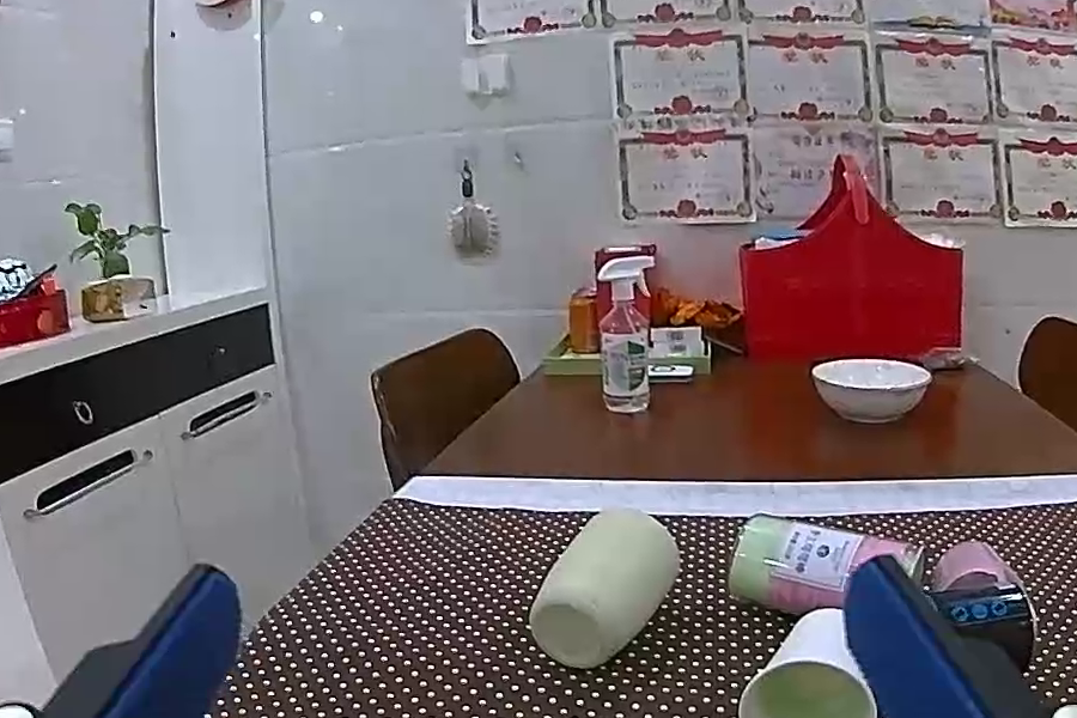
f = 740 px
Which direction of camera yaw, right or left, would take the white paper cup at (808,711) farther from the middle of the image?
Left

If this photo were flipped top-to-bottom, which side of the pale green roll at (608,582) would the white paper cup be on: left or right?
Right

